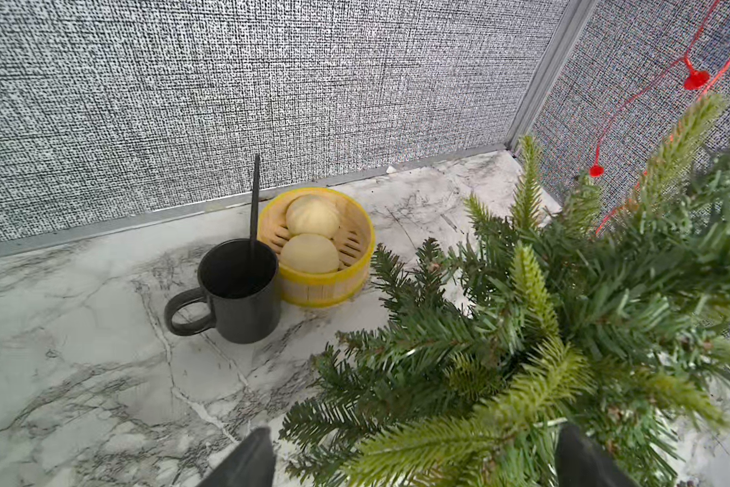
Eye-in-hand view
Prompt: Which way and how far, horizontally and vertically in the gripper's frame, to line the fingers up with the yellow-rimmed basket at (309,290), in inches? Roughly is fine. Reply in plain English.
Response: The in-plane displacement from the gripper axis to the yellow-rimmed basket at (309,290) amounts to 5 in to the left and 6 in down.

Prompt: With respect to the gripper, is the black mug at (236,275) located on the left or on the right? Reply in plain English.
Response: To bring the tool in line with the black mug at (236,275), nudge it left.

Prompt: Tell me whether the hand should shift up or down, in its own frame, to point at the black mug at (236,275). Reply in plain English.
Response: In the gripper's own frame, the vertical direction toward the black mug at (236,275) is down.

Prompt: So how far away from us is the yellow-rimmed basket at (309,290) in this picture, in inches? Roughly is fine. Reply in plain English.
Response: The yellow-rimmed basket at (309,290) lies at roughly 18 in from the camera.

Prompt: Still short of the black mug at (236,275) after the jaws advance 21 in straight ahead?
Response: no

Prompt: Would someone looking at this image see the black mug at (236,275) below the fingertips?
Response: No.

